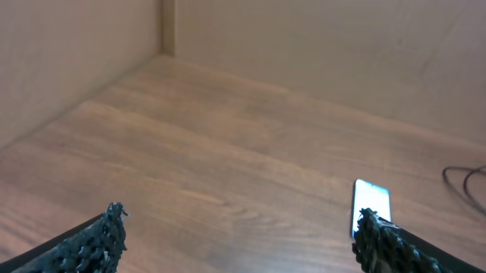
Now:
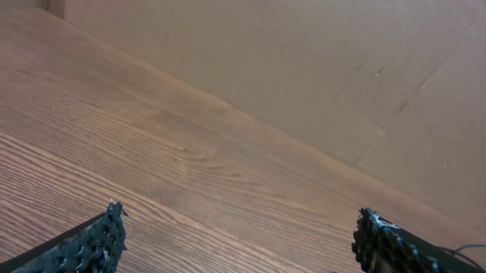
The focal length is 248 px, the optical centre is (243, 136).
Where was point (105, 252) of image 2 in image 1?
on the gripper
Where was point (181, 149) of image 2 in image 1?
[262, 125]
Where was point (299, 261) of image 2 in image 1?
[336, 176]
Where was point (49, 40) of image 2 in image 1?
[176, 75]
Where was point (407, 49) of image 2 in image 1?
[417, 22]
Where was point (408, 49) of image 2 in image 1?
[419, 22]
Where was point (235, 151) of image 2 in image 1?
[294, 121]
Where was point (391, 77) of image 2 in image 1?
[409, 45]
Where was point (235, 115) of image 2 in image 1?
[292, 96]
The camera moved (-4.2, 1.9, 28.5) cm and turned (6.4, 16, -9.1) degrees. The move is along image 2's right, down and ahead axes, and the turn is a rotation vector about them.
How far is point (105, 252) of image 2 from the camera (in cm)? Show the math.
Same point in image 1: it moves with the camera, so can't triangulate
Depth ≈ 8.4 cm
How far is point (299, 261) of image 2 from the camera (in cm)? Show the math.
Same point in image 1: (336, 176)
Lens distortion: small
Corrected for the turn = (336, 176) rotated by (-6.4, -16, 9.1) degrees = (255, 210)
Parallax in y = 210 − 261 = -51 px
Pixels from centre = 210 − 136 = 74 px
Depth = (focal length × move down − pixels from centre × move ahead) / parallax = (248 × 1.9 − 74 × 28.5) / (-51) = (471.2 − 2109) / (-51) = -1637.8 / (-51) = 32.1 cm
